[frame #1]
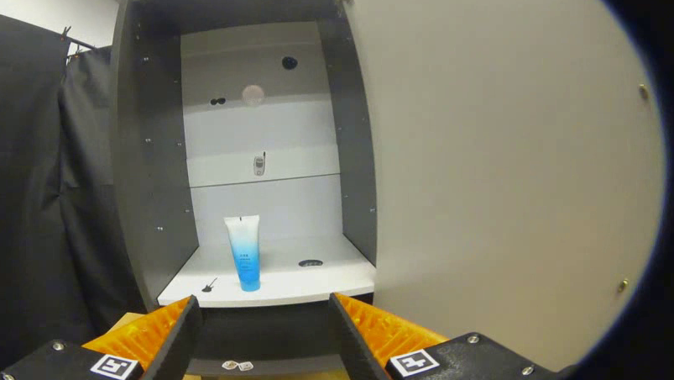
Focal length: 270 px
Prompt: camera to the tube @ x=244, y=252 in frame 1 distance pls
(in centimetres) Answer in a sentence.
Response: The distance between the camera and the tube @ x=244, y=252 in frame 1 comes out to 37.9 centimetres.

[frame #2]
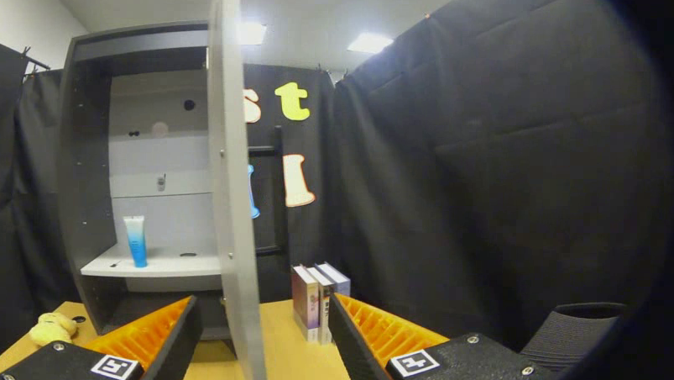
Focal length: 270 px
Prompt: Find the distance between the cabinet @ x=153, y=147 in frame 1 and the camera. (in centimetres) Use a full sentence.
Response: The cabinet @ x=153, y=147 in frame 1 has a depth from the camera of 38.4 centimetres.

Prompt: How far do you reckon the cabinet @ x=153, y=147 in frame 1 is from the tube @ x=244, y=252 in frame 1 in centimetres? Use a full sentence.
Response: The tube @ x=244, y=252 in frame 1 lies at a distance from the cabinet @ x=153, y=147 in frame 1 of about 25.7 centimetres.

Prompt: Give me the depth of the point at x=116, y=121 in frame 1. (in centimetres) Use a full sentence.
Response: The point at x=116, y=121 in frame 1 has a depth from the camera of 26.6 centimetres.

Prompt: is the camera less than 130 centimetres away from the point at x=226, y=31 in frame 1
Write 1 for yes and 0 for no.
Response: 1

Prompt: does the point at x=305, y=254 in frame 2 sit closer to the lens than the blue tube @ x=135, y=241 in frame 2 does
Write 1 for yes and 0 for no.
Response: 0

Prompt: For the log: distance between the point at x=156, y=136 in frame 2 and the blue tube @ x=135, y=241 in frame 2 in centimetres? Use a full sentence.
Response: As the crow flies, the point at x=156, y=136 in frame 2 to the blue tube @ x=135, y=241 in frame 2 is 39.7 centimetres.

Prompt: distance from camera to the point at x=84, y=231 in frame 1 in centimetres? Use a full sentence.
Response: The point at x=84, y=231 in frame 1 sits 72.2 centimetres from the camera.

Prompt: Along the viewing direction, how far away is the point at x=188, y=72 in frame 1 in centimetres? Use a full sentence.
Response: The image puts the point at x=188, y=72 in frame 1 at a depth of 53.7 centimetres.

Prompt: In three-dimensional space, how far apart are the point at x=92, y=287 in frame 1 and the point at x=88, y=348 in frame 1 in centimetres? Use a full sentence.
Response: Measured point to point, the point at x=92, y=287 in frame 1 and the point at x=88, y=348 in frame 1 are 112.7 centimetres apart.

